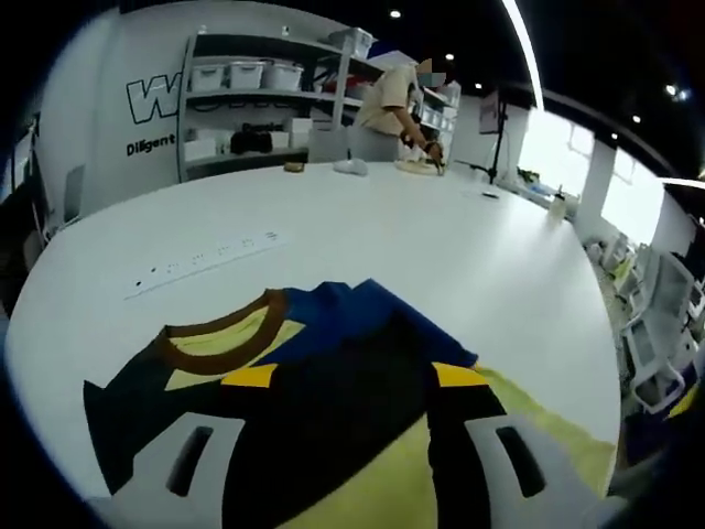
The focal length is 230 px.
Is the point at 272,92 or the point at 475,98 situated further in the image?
the point at 475,98

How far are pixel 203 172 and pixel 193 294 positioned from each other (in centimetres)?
219.3

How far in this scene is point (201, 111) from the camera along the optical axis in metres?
1.52

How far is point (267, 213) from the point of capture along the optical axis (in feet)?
1.43

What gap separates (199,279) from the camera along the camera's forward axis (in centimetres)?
24.3

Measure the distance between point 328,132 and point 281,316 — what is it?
218.6cm

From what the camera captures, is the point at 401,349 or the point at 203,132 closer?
the point at 401,349

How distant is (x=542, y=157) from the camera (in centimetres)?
357.4

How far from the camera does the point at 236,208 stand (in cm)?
44.4

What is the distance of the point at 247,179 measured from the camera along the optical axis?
2.206 feet

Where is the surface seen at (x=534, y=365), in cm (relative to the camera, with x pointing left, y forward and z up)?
(-19.6, 18.5, -11.2)

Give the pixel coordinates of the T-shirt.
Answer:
[297,364]

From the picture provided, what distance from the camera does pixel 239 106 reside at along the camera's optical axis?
5.889ft

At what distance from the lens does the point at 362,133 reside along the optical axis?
47.39 inches

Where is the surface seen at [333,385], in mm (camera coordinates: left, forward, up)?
(18, 159, -91)

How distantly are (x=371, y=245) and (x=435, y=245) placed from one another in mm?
120

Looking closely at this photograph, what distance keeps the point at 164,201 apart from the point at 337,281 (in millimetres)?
583
